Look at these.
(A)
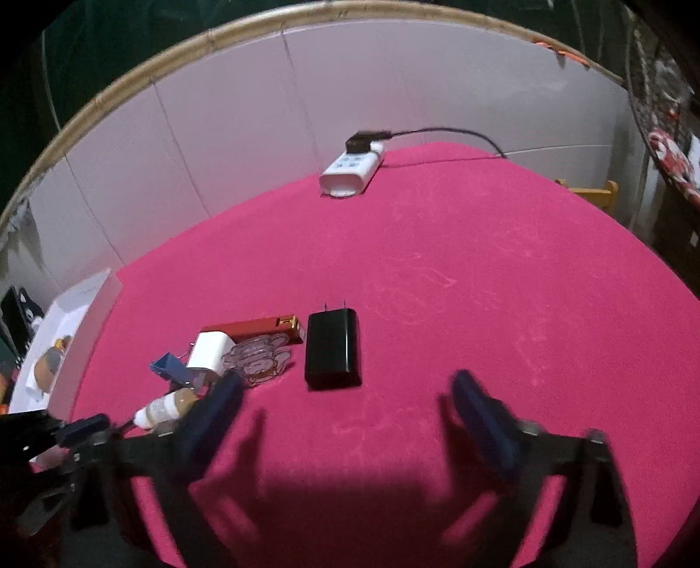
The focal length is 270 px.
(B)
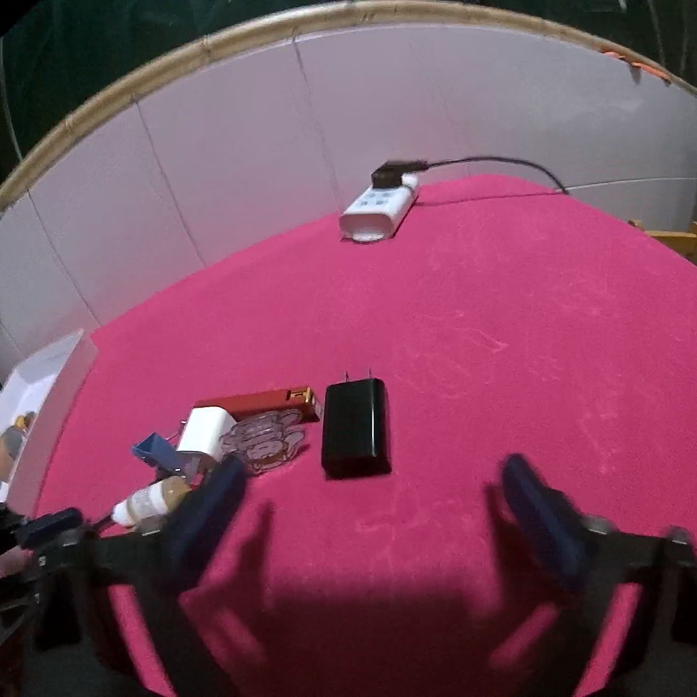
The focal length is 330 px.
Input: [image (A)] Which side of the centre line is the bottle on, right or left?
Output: Left.
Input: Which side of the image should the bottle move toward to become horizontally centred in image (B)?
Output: Right.
